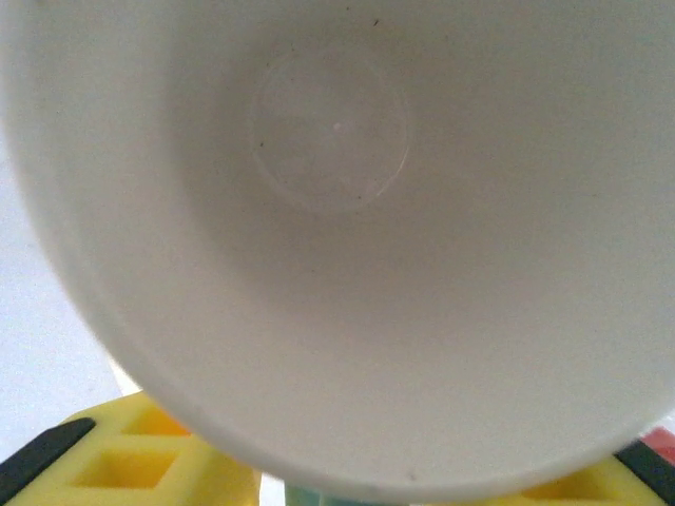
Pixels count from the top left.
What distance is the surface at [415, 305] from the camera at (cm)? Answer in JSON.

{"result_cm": 7.4}

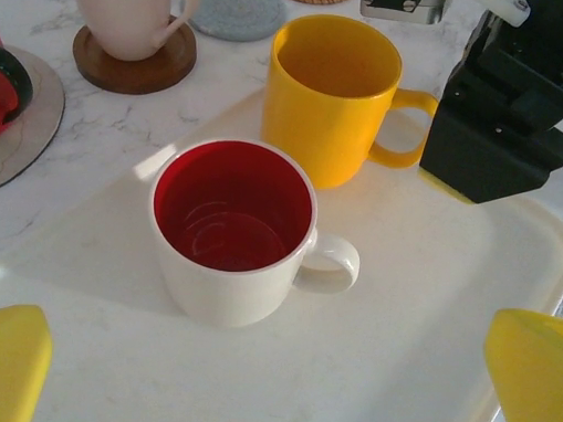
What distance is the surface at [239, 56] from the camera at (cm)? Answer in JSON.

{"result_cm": 40.3}

